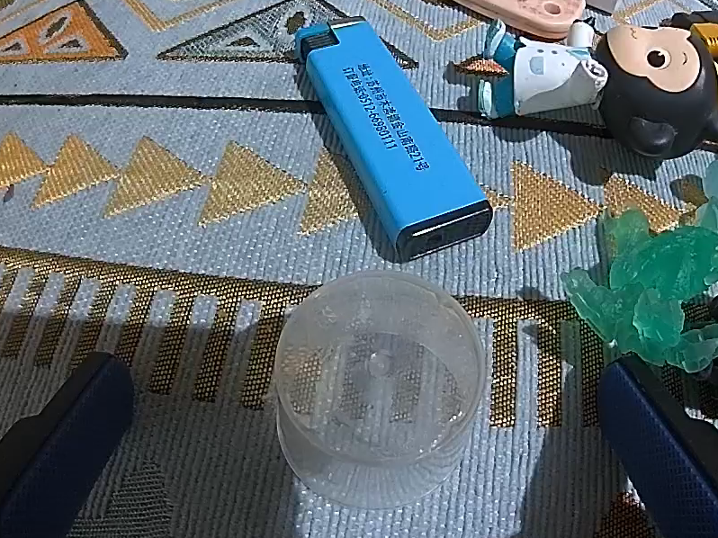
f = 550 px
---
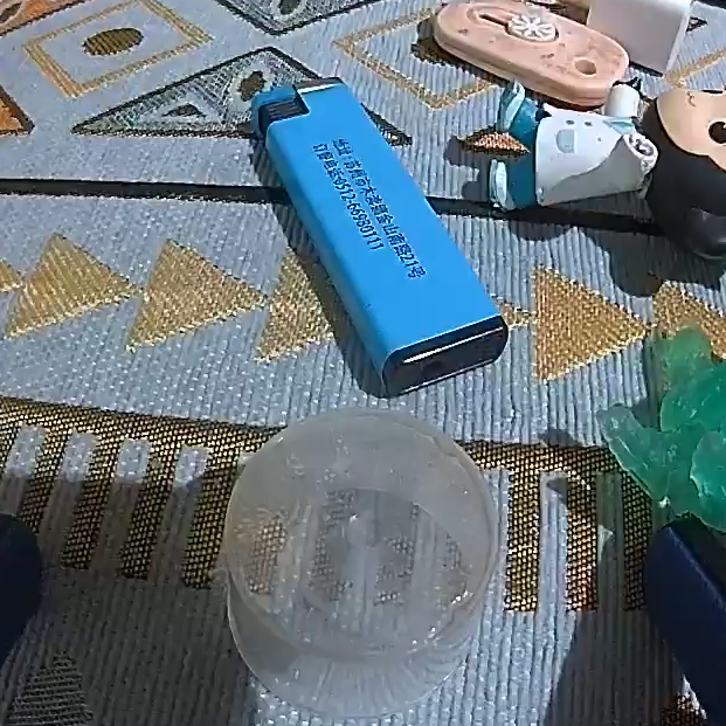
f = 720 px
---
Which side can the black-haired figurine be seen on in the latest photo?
right
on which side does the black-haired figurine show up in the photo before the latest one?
right
